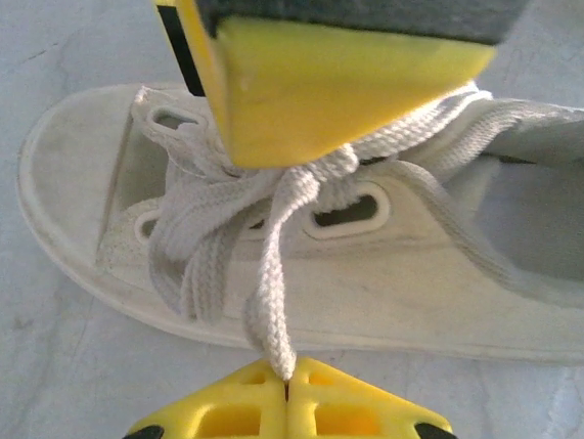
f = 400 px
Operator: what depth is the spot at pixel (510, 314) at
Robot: 9.7 cm
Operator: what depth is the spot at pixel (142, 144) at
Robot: 14.0 cm
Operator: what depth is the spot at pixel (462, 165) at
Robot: 9.7 cm
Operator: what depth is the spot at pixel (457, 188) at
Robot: 10.4 cm
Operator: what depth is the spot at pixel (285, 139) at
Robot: 6.1 cm
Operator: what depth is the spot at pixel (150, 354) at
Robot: 17.0 cm
